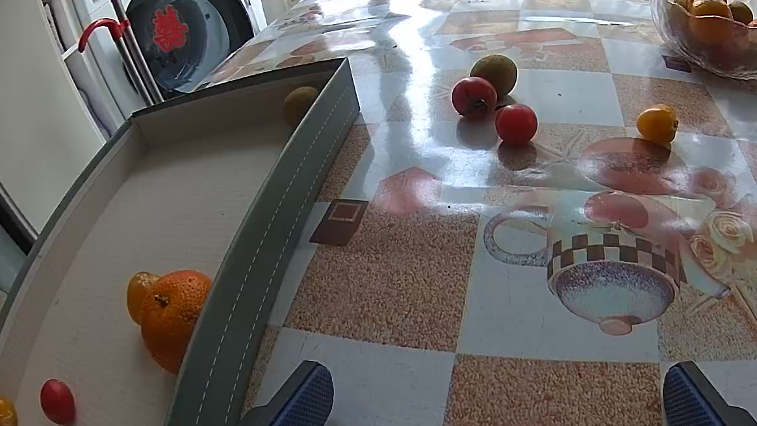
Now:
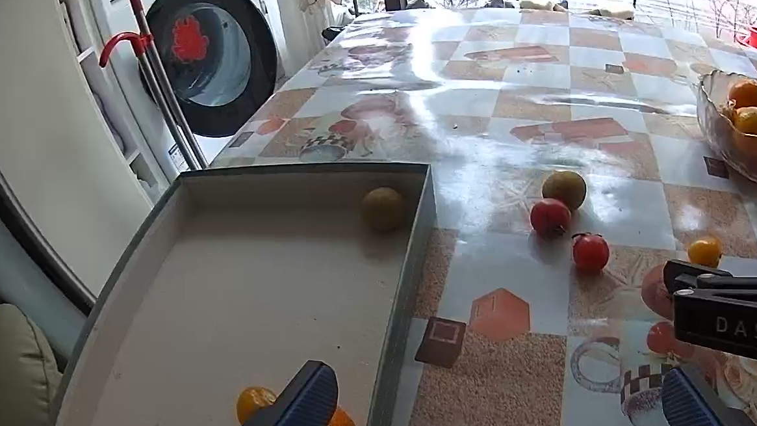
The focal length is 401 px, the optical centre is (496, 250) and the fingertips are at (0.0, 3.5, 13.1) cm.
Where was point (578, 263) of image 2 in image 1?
[501, 135]
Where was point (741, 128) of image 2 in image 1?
[695, 12]
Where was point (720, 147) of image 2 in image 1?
[678, 42]
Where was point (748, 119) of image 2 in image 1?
[703, 5]
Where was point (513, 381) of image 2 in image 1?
[412, 256]
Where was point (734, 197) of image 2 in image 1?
[697, 86]
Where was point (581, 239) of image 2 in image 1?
[503, 109]
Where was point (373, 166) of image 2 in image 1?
[295, 70]
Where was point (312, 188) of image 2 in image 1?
[244, 105]
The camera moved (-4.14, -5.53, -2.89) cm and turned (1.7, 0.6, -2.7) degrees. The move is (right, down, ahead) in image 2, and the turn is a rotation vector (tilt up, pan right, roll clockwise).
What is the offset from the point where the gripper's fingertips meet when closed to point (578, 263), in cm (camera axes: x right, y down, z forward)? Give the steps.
Same point in image 1: (501, 135)
Lens distortion: small
Corrected for the turn = (501, 135) rotated by (-1.7, -0.6, 2.7) degrees = (502, 148)
Disparity in y = 148 - 263 = -115 px
Pixels from centre = 148 - 250 = -102 px
Depth = (focal length × move down - pixels from centre × move ahead) / disparity = (401 × (-5.53) - (-102) × (-2.89)) / (-115) = (-2217.53 - 294.78) / (-115) = -2512.31 / (-115) = 21.8 cm
Right of the camera = (x - centre x) × depth / focal length = (578 - 496) × 21.8 / 401 = 4.5 cm
Down from the camera = (y - centre y) × depth / focal length = (263 - 250) × 21.8 / 401 = 0.7 cm
From the fingertips = (right, down, depth) - fingertips = (4.5, 0.7, 21.8) - (0.0, 3.5, 13.1) = (4.5, -2.8, 8.7) cm
Between the fingers? no
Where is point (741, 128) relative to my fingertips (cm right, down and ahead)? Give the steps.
Same point in image 1: (695, 12)
Lens distortion: too large to triangulate
Depth ≈ 24.5 cm
Right of the camera ≈ 17.9 cm
Down from the camera ≈ -8.9 cm
From the fingertips = (right, down, depth) - fingertips = (17.9, -8.9, 24.5) - (0.0, 3.5, 13.1) = (17.9, -12.4, 11.4) cm
Between the fingers? no
